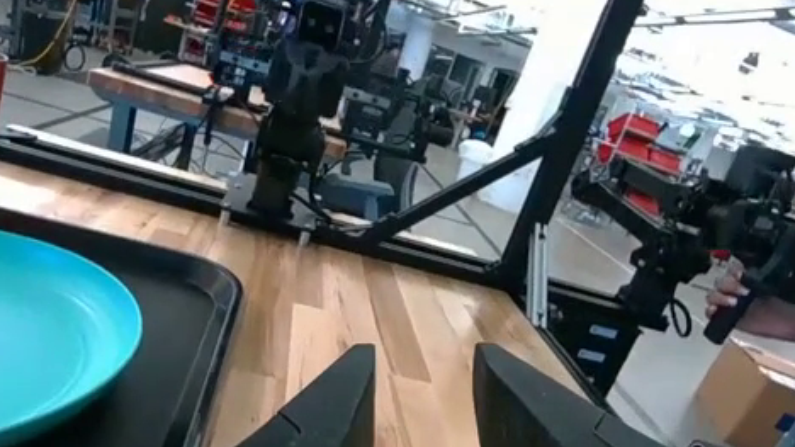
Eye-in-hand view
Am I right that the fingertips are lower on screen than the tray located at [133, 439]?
no
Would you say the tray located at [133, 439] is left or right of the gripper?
left
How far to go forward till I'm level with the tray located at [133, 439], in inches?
6.9 inches
